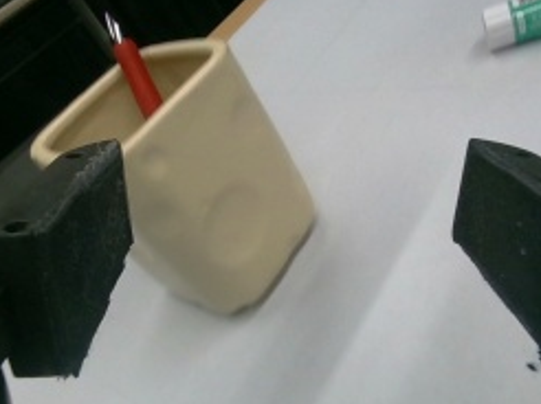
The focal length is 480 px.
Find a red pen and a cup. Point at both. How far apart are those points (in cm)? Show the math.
Red pen: pixel (126, 55), depth ≈ 22.7 cm
Cup: pixel (221, 205), depth ≈ 19.9 cm
Offset across the image ≈ 8.6 cm
Depth offset = 22.7 − 19.9 = 2.8 cm
Straight-line distance = √(offset across the image² + depth offset²) = √(8.6² + 2.8²) = 9.0 cm
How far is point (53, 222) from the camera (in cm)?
7.6
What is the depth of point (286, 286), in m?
0.238
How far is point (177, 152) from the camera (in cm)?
17.9
